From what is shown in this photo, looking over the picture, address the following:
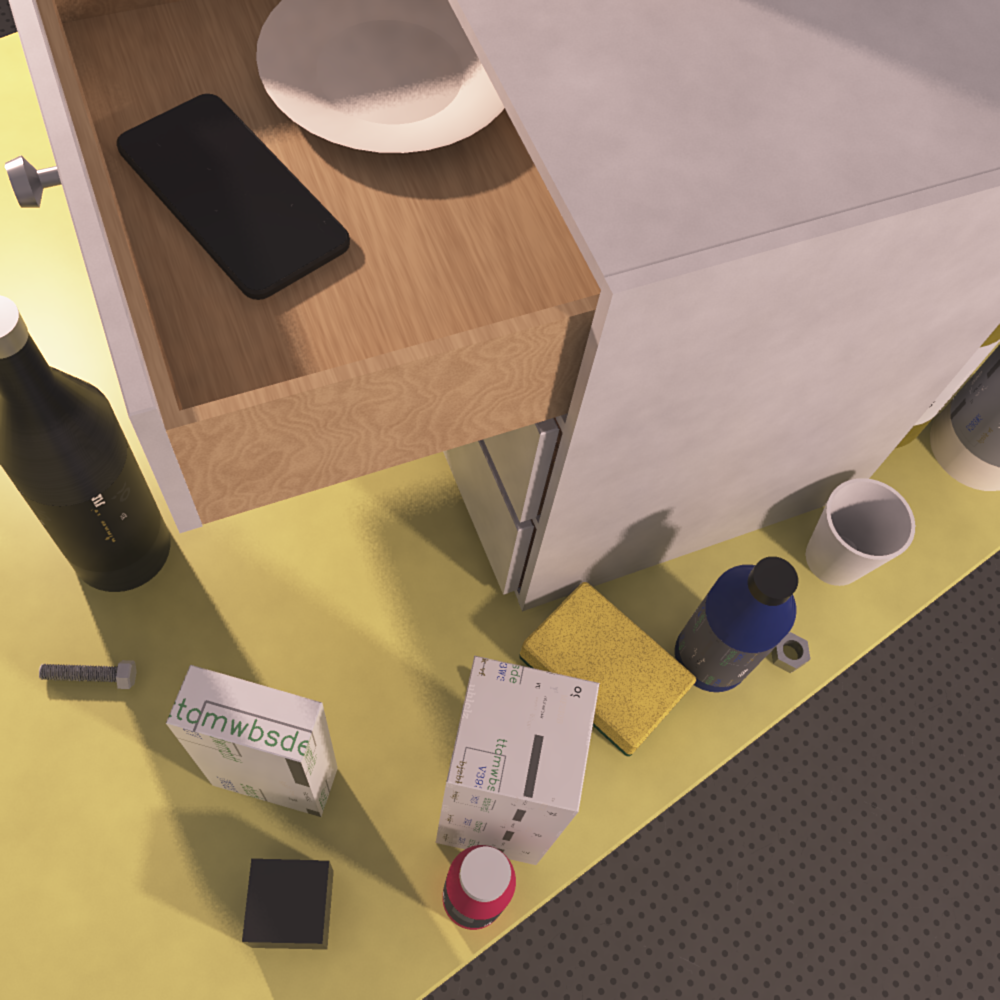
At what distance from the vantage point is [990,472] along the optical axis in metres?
0.90

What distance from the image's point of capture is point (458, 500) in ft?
2.89

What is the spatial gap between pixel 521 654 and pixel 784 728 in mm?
1106

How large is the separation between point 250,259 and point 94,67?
0.637 feet

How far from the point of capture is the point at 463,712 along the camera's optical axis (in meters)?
0.60

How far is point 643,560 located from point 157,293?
42.2cm

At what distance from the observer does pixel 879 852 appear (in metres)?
1.71

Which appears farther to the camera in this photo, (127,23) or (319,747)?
(127,23)

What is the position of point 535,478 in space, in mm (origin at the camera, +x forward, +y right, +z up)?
(665, 22, 13)

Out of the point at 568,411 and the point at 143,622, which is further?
the point at 143,622

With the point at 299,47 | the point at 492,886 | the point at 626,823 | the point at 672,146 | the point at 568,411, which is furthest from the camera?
the point at 626,823

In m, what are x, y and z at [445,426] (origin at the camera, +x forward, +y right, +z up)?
(0.566, -0.029, 0.039)

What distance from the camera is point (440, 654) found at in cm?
82.2

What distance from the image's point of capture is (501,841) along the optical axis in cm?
70.2

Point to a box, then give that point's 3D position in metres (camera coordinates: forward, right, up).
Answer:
(517, 759), at (0.586, 0.010, -0.142)

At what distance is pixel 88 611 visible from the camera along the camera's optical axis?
0.81 m

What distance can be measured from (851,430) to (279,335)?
411 mm

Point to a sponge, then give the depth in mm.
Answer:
(612, 662), 797 mm

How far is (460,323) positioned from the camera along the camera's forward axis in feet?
2.05
